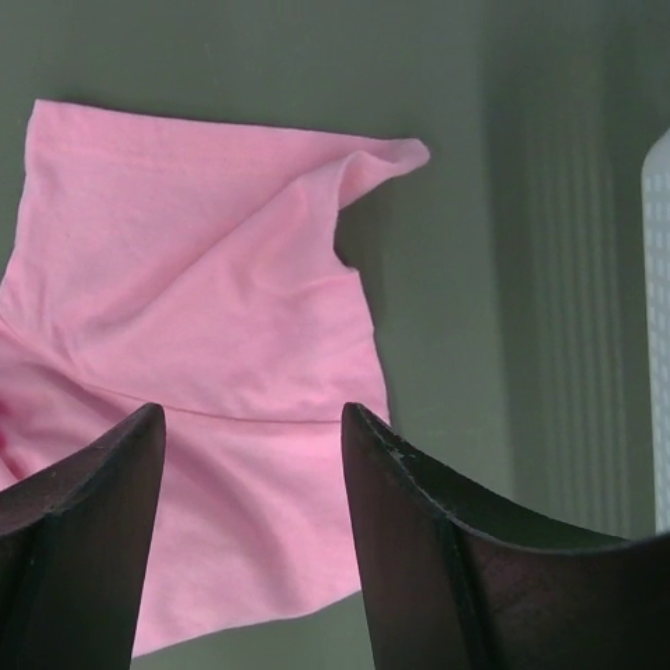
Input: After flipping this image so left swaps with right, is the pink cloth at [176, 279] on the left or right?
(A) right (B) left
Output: (A) right
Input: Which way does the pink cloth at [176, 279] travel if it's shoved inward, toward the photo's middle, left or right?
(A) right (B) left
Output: (A) right
